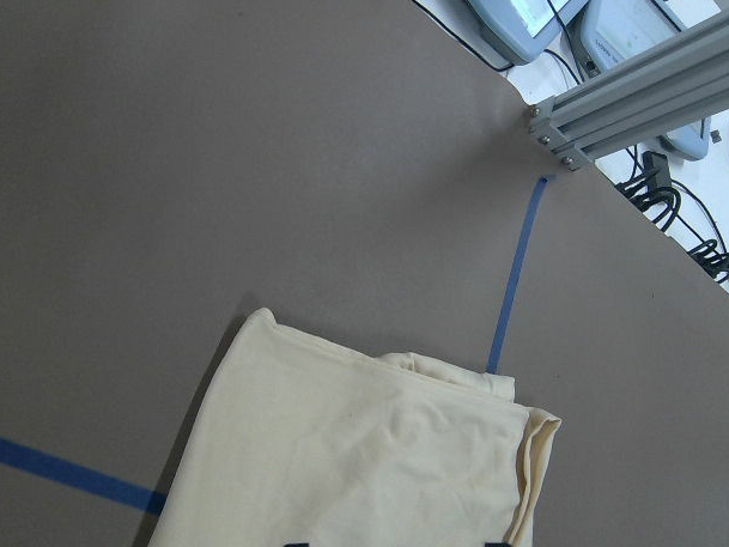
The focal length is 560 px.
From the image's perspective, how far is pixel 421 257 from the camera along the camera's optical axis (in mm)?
407

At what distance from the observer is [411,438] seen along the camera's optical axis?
1.217 feet

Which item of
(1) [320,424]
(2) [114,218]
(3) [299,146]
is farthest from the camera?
(3) [299,146]

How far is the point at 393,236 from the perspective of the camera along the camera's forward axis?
1.296 feet

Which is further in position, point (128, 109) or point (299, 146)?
point (299, 146)

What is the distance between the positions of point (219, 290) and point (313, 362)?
0.234 ft

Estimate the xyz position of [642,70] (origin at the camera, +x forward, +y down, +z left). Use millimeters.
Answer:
(404, -147, -201)

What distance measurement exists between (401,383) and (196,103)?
0.219 m

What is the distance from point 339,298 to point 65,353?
161mm

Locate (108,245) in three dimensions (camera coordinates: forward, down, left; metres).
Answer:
(0.289, -0.014, 0.133)

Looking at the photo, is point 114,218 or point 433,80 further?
point 433,80

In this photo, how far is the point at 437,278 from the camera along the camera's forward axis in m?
0.411

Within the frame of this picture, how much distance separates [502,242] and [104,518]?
33.7cm

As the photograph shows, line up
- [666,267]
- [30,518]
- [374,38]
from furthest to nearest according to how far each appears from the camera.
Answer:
[666,267]
[374,38]
[30,518]

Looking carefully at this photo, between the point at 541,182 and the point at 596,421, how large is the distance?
0.705 feet

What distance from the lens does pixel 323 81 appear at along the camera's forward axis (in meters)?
0.384

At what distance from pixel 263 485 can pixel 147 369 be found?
0.296 feet

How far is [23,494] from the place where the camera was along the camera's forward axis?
0.820ft

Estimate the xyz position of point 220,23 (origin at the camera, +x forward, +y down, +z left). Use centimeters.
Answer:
(34.8, -15.7, 9.0)

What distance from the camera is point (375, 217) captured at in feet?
1.277

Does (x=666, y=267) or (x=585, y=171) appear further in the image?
(x=666, y=267)

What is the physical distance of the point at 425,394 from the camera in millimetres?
382

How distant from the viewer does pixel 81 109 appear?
0.293m
